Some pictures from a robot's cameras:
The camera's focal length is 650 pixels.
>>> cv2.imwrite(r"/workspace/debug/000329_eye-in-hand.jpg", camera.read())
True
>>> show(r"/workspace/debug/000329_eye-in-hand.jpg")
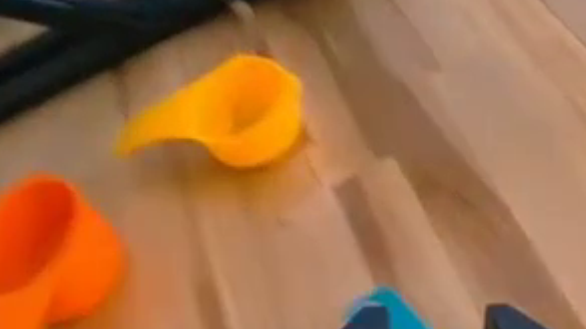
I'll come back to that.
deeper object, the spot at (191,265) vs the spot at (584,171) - The spot at (191,265).
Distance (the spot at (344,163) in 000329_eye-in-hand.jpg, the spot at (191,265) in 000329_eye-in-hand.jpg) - 11.6 cm.
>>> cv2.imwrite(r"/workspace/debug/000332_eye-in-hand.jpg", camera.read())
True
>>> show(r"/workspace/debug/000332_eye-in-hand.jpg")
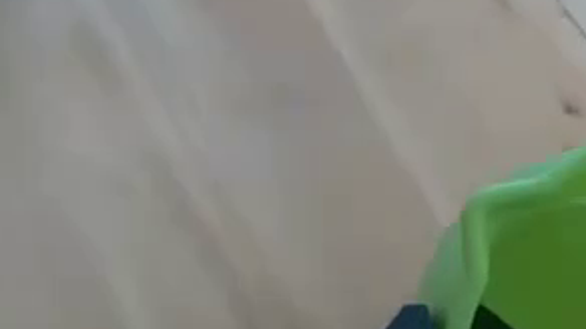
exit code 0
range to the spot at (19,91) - 21.3 cm.
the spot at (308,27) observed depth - 21.1 cm.
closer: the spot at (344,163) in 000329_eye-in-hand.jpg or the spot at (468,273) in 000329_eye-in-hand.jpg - The spot at (468,273) in 000329_eye-in-hand.jpg.
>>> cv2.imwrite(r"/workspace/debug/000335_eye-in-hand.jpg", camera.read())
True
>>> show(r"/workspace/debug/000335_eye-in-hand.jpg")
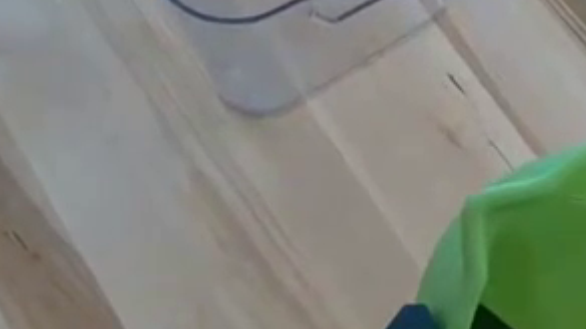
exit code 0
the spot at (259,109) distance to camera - 35.1 cm.
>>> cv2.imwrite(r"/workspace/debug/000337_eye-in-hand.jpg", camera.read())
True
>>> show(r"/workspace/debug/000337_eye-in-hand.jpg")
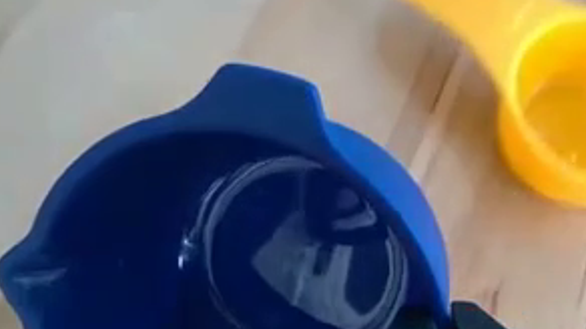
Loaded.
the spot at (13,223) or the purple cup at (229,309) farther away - The spot at (13,223).
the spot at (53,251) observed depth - 12.2 cm.
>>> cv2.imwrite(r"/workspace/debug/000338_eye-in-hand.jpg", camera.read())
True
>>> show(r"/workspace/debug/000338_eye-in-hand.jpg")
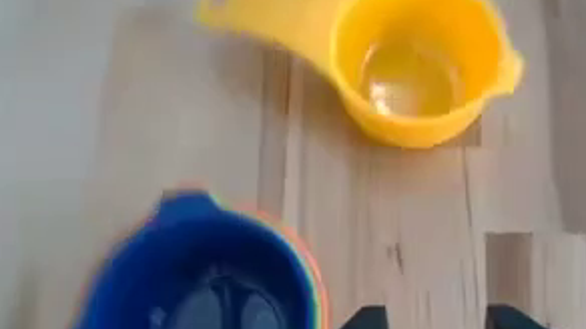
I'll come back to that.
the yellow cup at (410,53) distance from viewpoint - 30.2 cm.
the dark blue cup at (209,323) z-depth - 25.8 cm.
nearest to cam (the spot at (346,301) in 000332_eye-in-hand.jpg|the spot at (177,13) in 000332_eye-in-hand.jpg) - The spot at (346,301) in 000332_eye-in-hand.jpg.
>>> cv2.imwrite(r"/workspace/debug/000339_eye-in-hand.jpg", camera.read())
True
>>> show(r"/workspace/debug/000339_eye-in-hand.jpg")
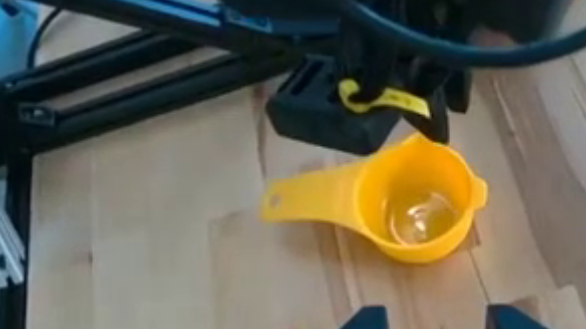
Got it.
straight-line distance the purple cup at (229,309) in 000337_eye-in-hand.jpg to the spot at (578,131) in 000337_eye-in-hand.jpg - 18.4 cm.
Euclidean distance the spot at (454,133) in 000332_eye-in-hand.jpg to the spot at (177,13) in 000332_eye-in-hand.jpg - 9.6 cm.
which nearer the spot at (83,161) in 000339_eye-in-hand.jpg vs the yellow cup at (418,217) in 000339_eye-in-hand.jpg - The yellow cup at (418,217) in 000339_eye-in-hand.jpg.
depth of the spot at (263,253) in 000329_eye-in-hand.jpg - 40.2 cm.
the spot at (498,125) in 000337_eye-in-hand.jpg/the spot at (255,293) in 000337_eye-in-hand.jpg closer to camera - The spot at (255,293) in 000337_eye-in-hand.jpg.
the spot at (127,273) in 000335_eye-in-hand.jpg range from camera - 32.3 cm.
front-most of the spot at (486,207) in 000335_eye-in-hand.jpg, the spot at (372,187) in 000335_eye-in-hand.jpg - The spot at (486,207) in 000335_eye-in-hand.jpg.
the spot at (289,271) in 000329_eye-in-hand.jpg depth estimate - 38.7 cm.
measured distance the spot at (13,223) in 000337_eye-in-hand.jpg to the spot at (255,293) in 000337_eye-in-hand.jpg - 16.0 cm.
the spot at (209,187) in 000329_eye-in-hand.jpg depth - 45.4 cm.
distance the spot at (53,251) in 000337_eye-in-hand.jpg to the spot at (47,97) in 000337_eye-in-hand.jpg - 17.8 cm.
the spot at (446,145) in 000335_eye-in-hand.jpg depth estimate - 34.1 cm.
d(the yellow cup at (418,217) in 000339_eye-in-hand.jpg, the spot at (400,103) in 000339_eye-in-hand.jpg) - 15.5 cm.
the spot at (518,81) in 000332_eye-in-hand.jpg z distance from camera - 19.7 cm.
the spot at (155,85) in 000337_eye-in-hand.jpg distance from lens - 28.4 cm.
